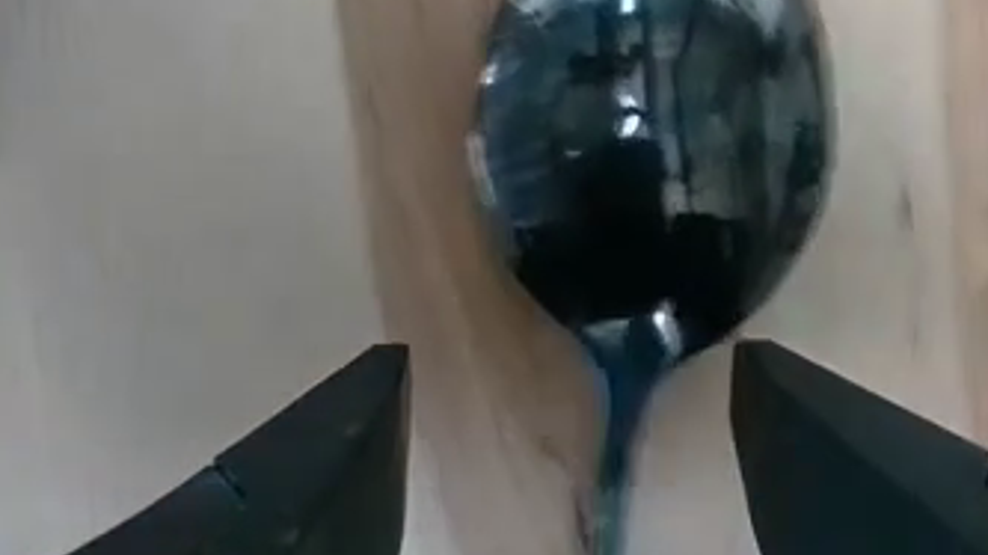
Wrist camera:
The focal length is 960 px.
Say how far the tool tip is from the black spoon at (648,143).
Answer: 0.029 metres.
